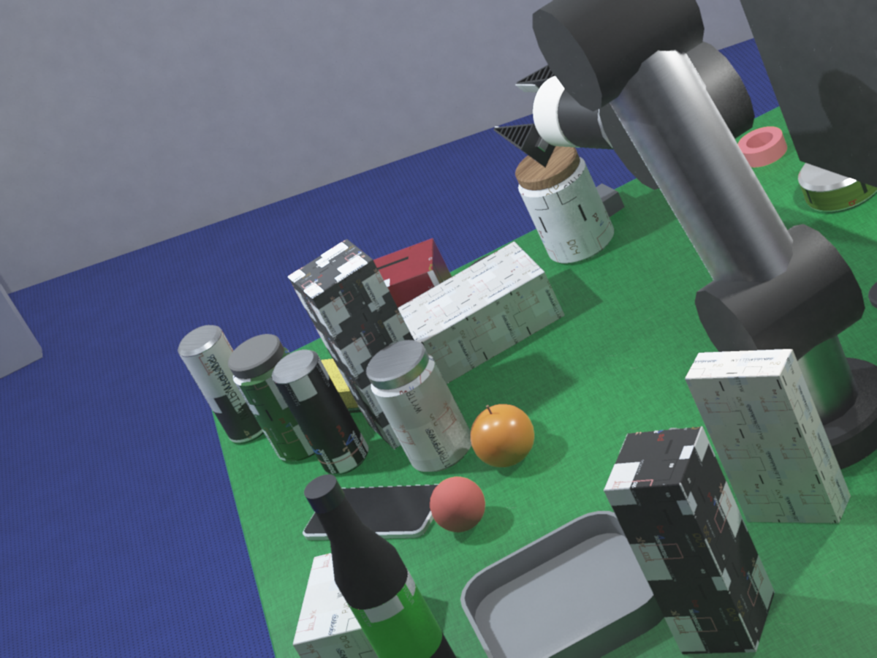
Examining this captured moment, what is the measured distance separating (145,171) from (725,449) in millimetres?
3363

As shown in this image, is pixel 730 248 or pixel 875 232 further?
pixel 875 232

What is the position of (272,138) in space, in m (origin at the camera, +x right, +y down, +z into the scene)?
(-0.399, -0.457, 4.870)

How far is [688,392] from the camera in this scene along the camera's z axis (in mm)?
2005

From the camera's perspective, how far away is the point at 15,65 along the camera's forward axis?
15.772 feet

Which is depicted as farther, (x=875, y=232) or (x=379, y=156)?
(x=379, y=156)

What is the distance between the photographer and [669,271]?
219.8cm

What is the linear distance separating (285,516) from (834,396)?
61.6cm

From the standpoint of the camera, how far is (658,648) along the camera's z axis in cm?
172.5

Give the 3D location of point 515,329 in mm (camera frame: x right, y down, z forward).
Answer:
(84, 0, 2199)

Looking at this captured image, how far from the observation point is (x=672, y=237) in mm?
2253

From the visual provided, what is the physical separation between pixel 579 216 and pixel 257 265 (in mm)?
2546

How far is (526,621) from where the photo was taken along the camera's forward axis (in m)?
1.819

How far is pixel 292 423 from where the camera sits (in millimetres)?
2163

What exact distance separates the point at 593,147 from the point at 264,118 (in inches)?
113.62

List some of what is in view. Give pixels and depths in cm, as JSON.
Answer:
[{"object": "bottle", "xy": [375, 580], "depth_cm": 172.4}, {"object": "box", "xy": [482, 311], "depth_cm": 217.6}]

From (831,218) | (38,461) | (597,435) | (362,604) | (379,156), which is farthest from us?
(379,156)

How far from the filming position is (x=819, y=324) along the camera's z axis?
175.9cm
